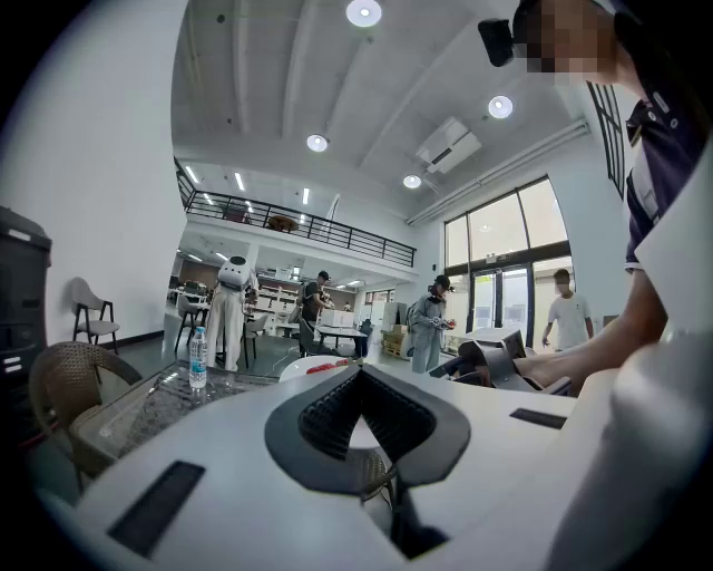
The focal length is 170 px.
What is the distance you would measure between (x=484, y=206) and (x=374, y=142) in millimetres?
3387

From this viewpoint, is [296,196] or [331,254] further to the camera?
[296,196]

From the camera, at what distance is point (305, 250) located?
4190 mm

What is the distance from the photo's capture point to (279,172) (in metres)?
4.244

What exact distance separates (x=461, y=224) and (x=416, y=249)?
1.733 metres

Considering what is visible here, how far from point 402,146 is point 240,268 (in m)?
4.904

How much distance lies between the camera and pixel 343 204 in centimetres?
519.9

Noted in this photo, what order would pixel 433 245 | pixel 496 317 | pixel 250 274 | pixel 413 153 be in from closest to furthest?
pixel 250 274 < pixel 496 317 < pixel 413 153 < pixel 433 245

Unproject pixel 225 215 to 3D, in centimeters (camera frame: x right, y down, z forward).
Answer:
(-337.7, -175.8, 350.7)

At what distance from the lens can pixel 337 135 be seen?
12.323ft

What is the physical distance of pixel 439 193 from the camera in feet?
14.488

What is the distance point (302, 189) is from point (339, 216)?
6.062 feet

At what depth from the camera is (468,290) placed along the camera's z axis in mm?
3698

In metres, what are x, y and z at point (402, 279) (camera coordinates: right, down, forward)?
(1.465, -0.152, 5.285)

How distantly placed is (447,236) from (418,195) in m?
1.906

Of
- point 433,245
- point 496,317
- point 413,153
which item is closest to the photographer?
point 496,317

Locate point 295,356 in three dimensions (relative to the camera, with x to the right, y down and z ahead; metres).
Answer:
(-1.096, 1.295, 2.782)

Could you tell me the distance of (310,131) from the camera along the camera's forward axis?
3.670 metres

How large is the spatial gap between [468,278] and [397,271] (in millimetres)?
2077

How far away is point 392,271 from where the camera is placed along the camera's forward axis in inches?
199.95

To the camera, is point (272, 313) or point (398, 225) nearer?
point (272, 313)

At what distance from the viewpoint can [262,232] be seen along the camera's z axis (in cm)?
372.4

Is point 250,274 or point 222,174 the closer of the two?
point 250,274
